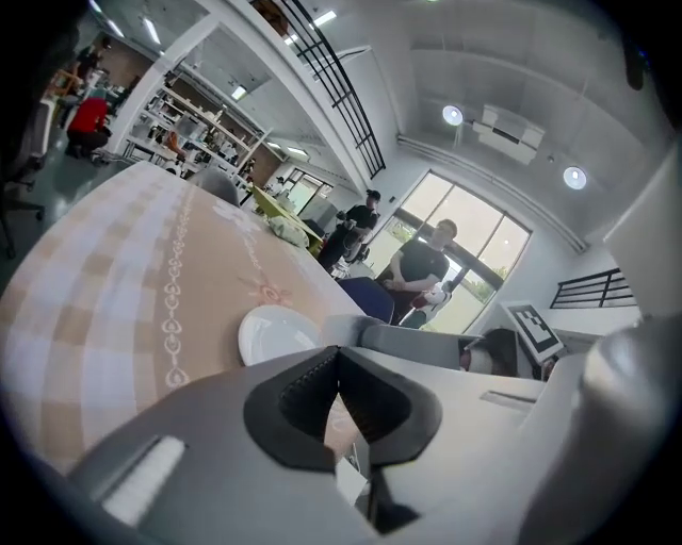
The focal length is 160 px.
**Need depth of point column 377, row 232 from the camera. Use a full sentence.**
The range from the camera to point column 377, row 232 is 171.1in.

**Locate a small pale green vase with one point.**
This photo doesn't show any small pale green vase.

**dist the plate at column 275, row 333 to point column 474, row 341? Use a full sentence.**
The actual distance between the plate at column 275, row 333 and point column 474, row 341 is close to 8.2in.

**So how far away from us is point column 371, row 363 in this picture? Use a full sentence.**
The picture puts point column 371, row 363 at a depth of 3.1in.

